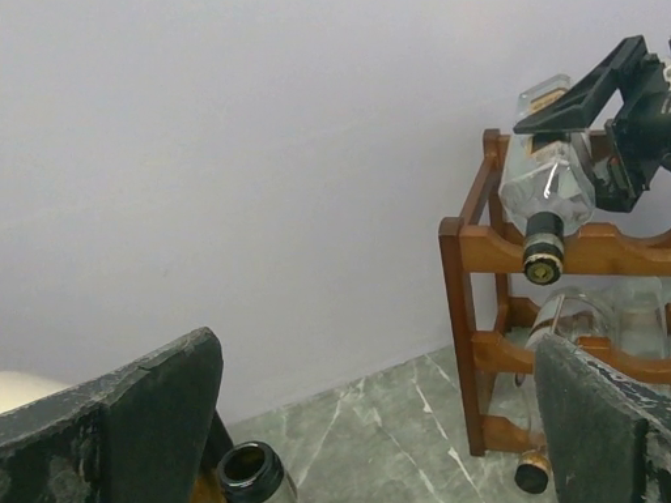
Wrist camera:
How far away does point (x=179, y=259) sit from the point where this was shot? 613mm
By what amount is point (x=430, y=383) deeper than point (x=378, y=39)? 106mm
Depth to point (x=123, y=115), please. 548mm
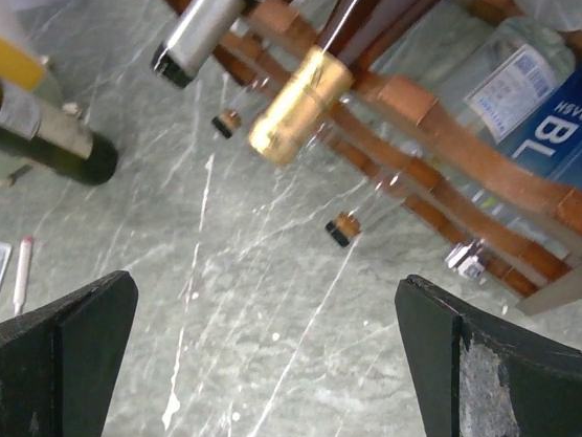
How far away does point (x=137, y=8) sit from the point where this was shot? 682mm
By what amount is point (x=174, y=297) deeper than point (x=520, y=262)? 242mm
Depth to point (x=562, y=434), please. 61mm
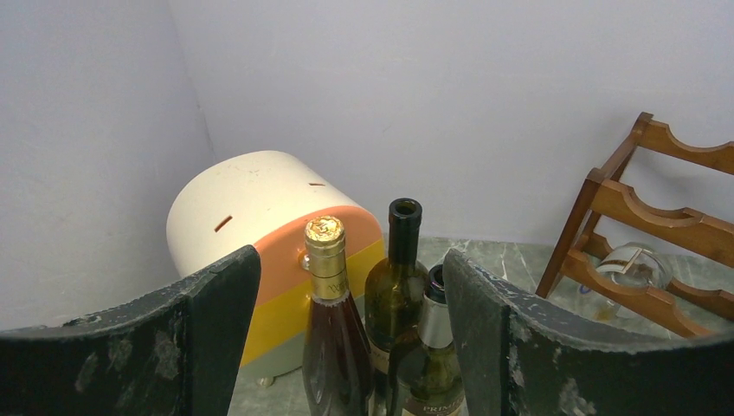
How far away does point (x=705, y=204) sit from the point where this was shot? 615mm
By what amount is point (x=611, y=72) deeper than point (x=293, y=289)? 107mm
Depth to point (x=334, y=158), please. 659mm
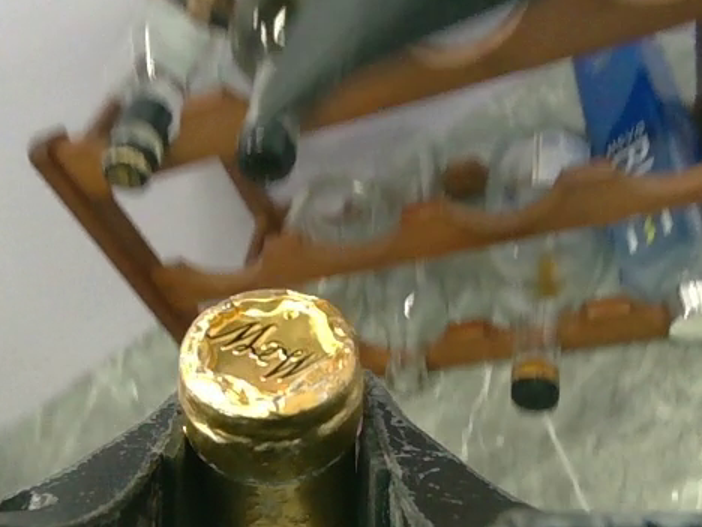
How far away does point (x=350, y=430) sit from the point where this was shot? 97mm
Depth to point (x=47, y=457), please. 588mm
